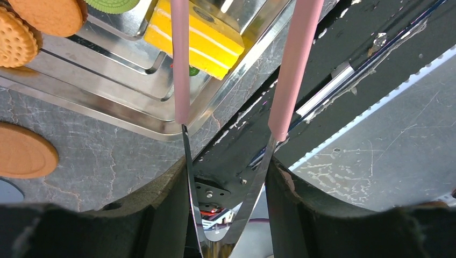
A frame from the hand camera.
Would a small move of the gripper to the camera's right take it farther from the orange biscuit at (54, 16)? yes
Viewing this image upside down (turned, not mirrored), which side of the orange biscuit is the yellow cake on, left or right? left
